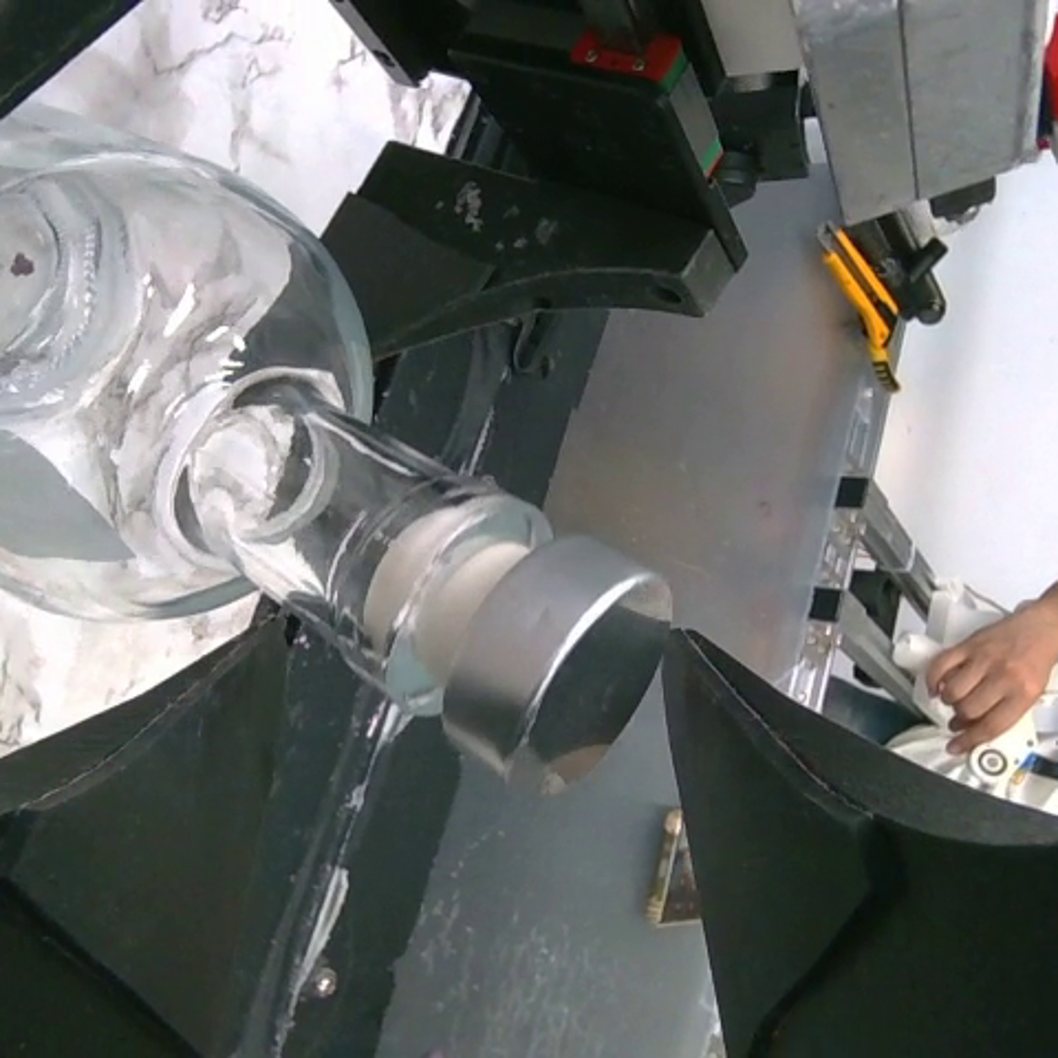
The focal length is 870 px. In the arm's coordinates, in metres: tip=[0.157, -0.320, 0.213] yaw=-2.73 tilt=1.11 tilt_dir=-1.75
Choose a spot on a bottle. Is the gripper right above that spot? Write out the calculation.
Bottle: at (87, 351)
Where the gripper would land: (473, 649)
Offset right in the picture ≈ -0.043 m
Offset up in the picture ≈ 0.051 m
Picture right, in the arm's axes = (cos(yaw), sin(yaw)) = (cos(-2.73), sin(-2.73)) = (-0.916, -0.400)
Picture up, in the arm's axes = (-sin(yaw), cos(yaw)) = (0.400, -0.916)
Move = offset right × picture right + offset up × picture up = -0.043 × (-0.916, -0.400) + 0.051 × (0.400, -0.916) = (0.060, -0.030) m
Target = tip + move = (0.157, -0.320) + (0.060, -0.030) = (0.217, -0.350) m
Length of the move = √(0.060² + (-0.030)²) = 0.067 m
Lined up (within 0.02 m)? 0.067 ≥ 0.02, so no
